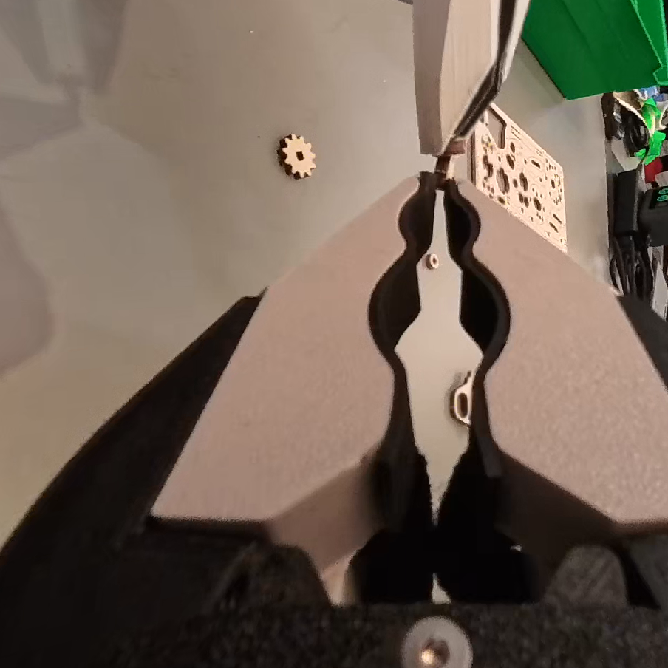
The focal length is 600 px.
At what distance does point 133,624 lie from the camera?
0.065 meters

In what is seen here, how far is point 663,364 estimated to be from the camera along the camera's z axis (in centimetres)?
7.7

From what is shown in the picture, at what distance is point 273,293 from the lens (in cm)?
10.0

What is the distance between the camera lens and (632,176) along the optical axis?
2.120ft

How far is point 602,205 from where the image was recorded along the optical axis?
0.607m

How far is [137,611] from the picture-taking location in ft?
0.215

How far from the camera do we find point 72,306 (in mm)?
198

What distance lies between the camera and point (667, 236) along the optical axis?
1.991ft

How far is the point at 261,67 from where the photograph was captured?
25.5 cm
